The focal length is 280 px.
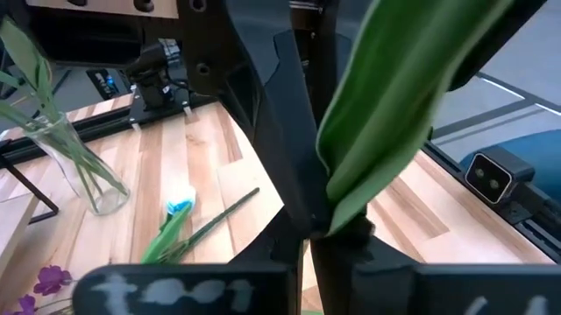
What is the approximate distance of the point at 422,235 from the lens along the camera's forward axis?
290mm

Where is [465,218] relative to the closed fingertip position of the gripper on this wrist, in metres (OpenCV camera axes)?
(0.182, 0.042, 0.187)

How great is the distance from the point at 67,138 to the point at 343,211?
391 mm

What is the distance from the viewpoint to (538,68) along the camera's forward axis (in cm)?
194.9

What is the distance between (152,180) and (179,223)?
13.1cm

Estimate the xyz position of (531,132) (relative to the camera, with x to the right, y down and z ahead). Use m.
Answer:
(1.360, -0.151, 1.530)

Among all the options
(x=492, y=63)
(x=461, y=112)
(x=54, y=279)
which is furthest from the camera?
(x=492, y=63)

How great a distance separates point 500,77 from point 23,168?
8.347 feet

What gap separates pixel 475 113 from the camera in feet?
5.67

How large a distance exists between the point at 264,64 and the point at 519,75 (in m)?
2.55

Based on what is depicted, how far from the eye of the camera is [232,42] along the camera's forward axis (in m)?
0.09

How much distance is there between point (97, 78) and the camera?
7.108 ft

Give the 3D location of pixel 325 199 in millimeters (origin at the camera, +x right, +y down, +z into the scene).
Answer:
(10, 10, 69)

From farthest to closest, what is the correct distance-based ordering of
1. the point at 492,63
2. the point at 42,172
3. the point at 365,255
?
the point at 492,63, the point at 42,172, the point at 365,255

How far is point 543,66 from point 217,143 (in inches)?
98.62

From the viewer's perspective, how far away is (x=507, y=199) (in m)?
0.28

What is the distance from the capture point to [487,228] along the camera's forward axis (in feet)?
0.93

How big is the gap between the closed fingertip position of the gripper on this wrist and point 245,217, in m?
0.25

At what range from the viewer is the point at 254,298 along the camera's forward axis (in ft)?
0.12

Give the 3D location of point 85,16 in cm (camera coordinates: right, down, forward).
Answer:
(-7.5, -5.5, 10.7)

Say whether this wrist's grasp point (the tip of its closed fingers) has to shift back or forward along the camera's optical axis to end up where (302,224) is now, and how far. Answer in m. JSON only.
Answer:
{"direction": "back", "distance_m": 0.037}

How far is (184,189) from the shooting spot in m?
0.41

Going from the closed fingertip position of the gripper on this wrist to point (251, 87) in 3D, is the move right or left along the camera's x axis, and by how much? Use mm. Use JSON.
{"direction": "left", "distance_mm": 20}

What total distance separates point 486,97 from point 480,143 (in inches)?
19.40

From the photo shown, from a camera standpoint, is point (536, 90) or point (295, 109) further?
point (536, 90)

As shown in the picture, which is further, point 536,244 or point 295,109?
point 536,244

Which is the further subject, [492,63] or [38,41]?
[492,63]
